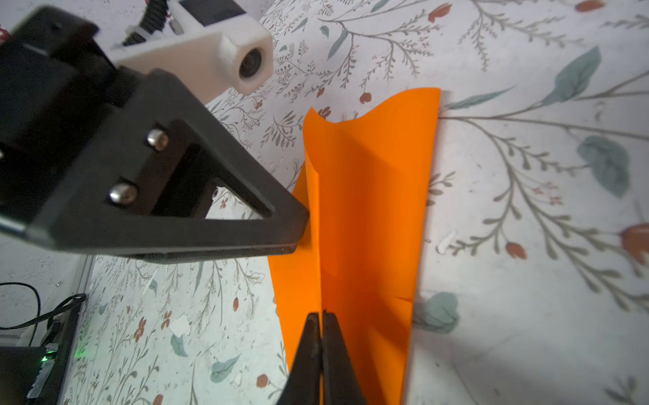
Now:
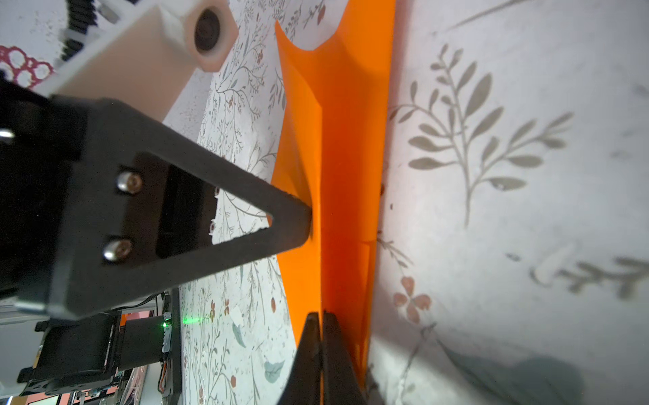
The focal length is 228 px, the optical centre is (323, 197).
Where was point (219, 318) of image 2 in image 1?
[150, 335]
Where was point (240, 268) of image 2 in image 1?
[197, 276]
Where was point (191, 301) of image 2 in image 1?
[101, 326]
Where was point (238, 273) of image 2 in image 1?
[193, 282]
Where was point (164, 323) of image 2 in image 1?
[45, 357]
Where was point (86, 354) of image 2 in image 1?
out of view
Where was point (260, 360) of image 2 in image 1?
[207, 363]
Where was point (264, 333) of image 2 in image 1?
[219, 334]
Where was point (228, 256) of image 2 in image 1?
moved
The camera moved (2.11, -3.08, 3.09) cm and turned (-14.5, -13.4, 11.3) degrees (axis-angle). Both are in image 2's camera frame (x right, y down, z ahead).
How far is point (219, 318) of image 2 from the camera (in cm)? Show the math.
Same point in image 1: (150, 335)
Lens distortion: small, but non-square pixels can throw off triangulation
Depth by eye ≈ 21.8 cm
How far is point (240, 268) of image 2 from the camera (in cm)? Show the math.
Same point in image 1: (197, 276)
Lens distortion: small
Without the rotation = (197, 276) rotated by (14.5, 13.4, -11.3) degrees = (274, 226)
Disparity in y = 226 − 268 = -42 px
Pixels from centre = 226 − 197 = 29 px
Depth = (focal length × move down − pixels from centre × move ahead) / disparity = (228 × (-3.08) − 29 × 3.09) / (-42) = (-702.24 − 89.61) / (-42) = -791.85 / (-42) = 18.9 cm
